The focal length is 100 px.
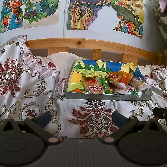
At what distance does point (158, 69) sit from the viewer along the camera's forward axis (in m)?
0.422

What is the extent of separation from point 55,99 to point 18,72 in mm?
181

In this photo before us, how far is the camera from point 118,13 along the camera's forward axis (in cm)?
46.3

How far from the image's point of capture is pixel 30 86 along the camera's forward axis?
294 mm

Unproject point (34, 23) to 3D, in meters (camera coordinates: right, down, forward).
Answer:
(-0.311, -0.395, 0.468)

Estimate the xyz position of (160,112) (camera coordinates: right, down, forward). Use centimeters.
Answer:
(14.5, 5.1, 12.8)

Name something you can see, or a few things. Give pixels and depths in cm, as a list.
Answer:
- wall (102, 23): 50.5 cm
- floral satin bedspread (16, 79): 27.8 cm
- orange-red packet (120, 77): 36.9 cm
- green stick pack (104, 83): 37.9 cm
- small orange fruit (77, 90): 34.3 cm
- shallow grey box (106, 96): 32.8 cm

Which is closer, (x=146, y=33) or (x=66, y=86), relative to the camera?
(x=66, y=86)

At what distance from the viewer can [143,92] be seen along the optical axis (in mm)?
343

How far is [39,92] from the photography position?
268mm

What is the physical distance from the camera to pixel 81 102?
320 millimetres

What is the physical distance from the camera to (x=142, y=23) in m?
0.486

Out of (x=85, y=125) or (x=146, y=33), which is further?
(x=146, y=33)

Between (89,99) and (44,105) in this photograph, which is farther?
(89,99)

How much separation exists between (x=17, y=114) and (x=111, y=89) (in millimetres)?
335

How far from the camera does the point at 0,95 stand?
7.99 inches

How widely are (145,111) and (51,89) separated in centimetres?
34.7

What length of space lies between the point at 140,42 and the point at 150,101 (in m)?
0.458
